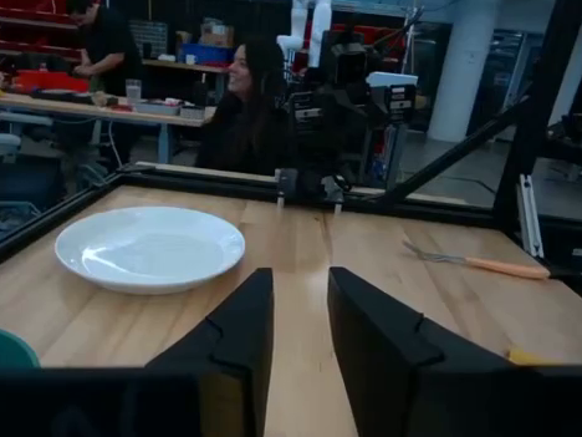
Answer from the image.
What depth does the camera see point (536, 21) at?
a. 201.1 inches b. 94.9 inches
a
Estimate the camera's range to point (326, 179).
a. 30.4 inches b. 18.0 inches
a
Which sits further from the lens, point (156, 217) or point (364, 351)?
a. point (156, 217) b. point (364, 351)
a
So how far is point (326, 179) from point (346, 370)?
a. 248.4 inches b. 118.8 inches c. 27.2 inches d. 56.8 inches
c
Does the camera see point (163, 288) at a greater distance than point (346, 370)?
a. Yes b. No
a
